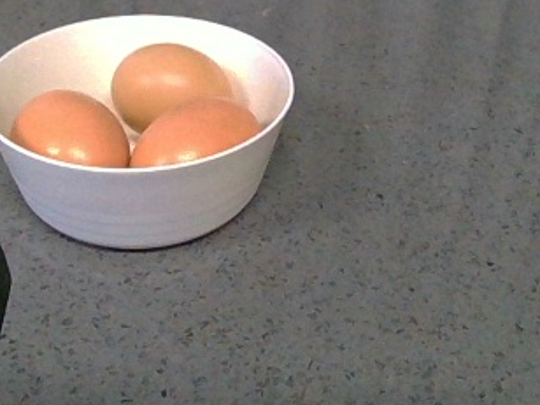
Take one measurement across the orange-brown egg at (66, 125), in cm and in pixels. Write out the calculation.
True size ≈ 4.0 cm
Edge pixels: (20, 114), (127, 140)
Size in the image = √((127 − 20)² + (140 − 114)²) = 110 px
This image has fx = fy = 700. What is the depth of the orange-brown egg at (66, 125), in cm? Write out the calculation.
Depth = focal length × true size / size in the image = 700 × 4.0 / 110 = 25.5 cm
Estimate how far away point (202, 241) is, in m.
0.258
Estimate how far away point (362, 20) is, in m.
0.437
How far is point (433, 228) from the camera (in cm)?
26.7
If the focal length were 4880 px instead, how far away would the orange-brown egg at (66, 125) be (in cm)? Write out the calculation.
Depth = focal length × true size / size in the image = 4880 × 4.0 / 110 = 177.5 cm
